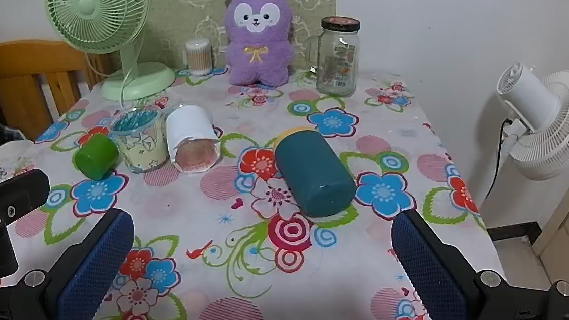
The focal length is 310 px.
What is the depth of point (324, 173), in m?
0.317
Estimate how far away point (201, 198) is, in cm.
35.8
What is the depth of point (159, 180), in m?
0.388
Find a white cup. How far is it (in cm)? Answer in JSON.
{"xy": [191, 143], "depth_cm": 38.1}
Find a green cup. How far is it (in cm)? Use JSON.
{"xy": [96, 156], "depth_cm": 36.9}
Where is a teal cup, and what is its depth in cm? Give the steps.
Position in the image: (315, 175)
Opposite edges: (288, 187), (339, 159)
Apparent size = sqrt((339 - 288)**2 + (187 - 159)**2) = 58 px
Real size ~ 6.4 cm
Distance from the camera = focal length * real size / apparent size = 310 * 6.4 / 58 = 34.2 cm
